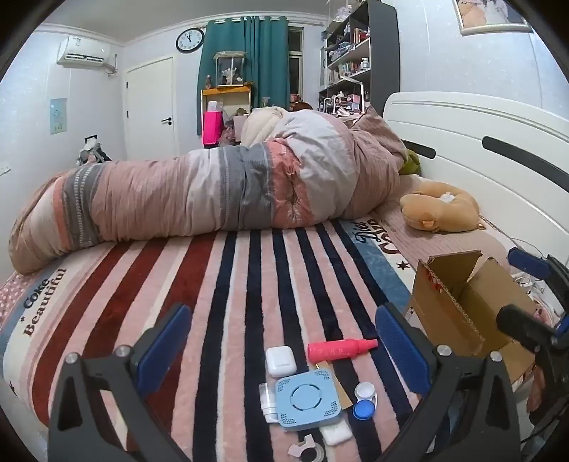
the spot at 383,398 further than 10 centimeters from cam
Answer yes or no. Yes.
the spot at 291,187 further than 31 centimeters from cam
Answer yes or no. Yes.
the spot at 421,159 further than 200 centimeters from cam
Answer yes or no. No.
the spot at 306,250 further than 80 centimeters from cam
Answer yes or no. No.
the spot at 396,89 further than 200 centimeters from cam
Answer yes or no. No.
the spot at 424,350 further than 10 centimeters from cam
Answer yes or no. No.
